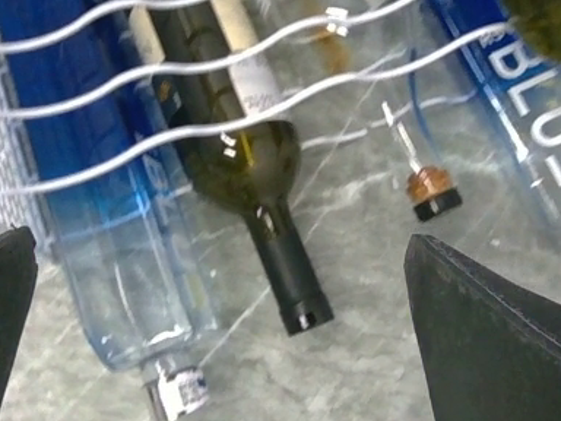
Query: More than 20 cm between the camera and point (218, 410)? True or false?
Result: true
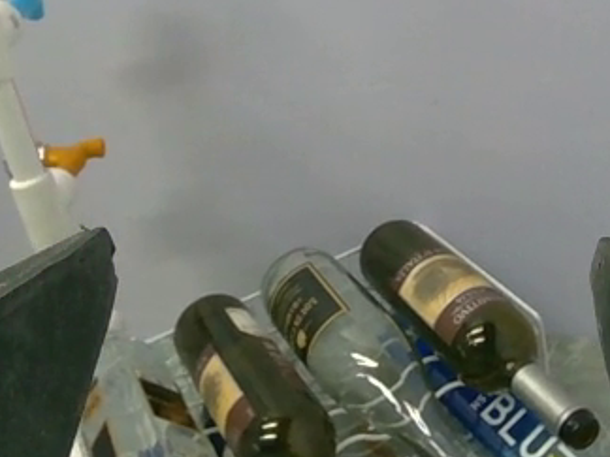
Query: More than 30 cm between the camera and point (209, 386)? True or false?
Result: true
